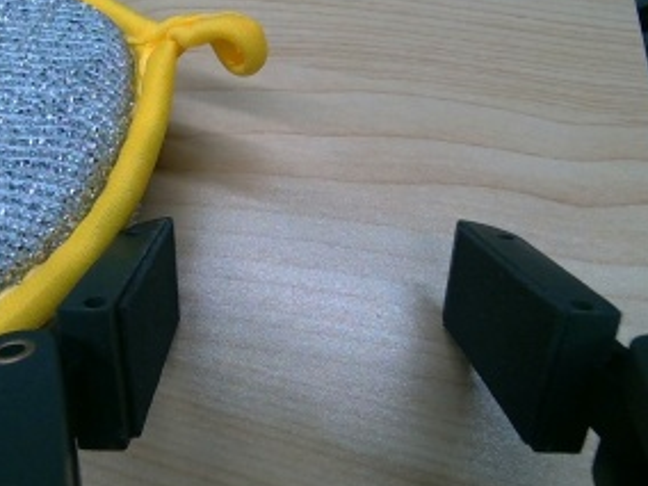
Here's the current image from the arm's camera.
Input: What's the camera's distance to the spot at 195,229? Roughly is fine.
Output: approximately 12 cm
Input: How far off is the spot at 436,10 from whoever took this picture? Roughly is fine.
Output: approximately 16 cm
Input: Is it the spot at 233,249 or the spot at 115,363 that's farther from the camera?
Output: the spot at 233,249
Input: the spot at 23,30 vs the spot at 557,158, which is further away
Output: the spot at 557,158
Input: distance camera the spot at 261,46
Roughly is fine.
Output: approximately 11 cm
